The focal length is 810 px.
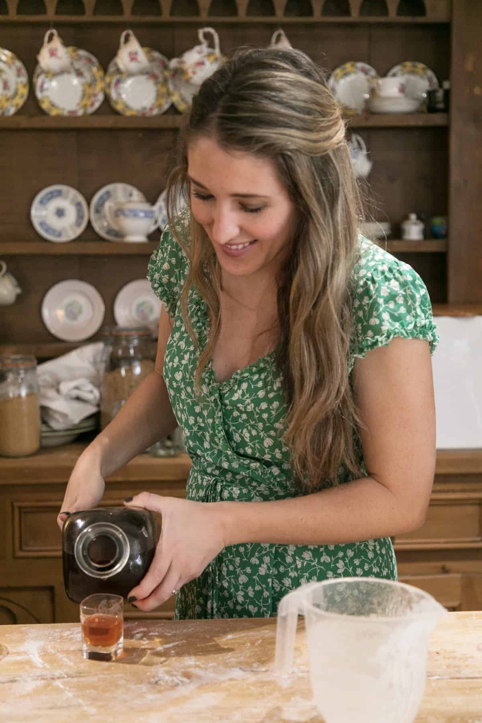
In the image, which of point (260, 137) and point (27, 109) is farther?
point (27, 109)

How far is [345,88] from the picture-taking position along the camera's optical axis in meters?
2.74

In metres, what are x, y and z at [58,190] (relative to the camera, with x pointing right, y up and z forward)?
(-0.63, 0.59, 2.78)

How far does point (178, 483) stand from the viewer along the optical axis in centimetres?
236

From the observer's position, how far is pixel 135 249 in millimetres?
2646

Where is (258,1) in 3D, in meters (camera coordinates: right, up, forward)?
(0.06, 1.20, 2.70)

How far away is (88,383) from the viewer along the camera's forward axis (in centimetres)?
253

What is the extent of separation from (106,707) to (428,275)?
7.38 ft

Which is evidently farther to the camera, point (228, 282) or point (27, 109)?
point (27, 109)

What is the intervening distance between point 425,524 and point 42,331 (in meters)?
1.45

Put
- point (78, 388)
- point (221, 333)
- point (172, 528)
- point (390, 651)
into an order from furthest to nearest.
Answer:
point (78, 388)
point (221, 333)
point (172, 528)
point (390, 651)

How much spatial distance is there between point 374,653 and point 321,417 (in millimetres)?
447

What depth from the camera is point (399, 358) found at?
1089 millimetres

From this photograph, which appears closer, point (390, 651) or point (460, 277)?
point (390, 651)

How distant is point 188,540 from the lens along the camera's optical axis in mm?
1004

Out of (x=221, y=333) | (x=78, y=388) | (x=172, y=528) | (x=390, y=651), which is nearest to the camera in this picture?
(x=390, y=651)

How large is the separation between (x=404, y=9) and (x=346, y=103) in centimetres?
36

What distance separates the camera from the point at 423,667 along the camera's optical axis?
0.75m

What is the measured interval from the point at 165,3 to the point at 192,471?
1.79 m

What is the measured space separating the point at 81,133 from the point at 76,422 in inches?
39.8

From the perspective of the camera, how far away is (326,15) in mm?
2707

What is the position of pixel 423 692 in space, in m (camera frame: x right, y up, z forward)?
(0.19, -0.35, 0.86)

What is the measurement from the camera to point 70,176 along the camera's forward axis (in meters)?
2.80
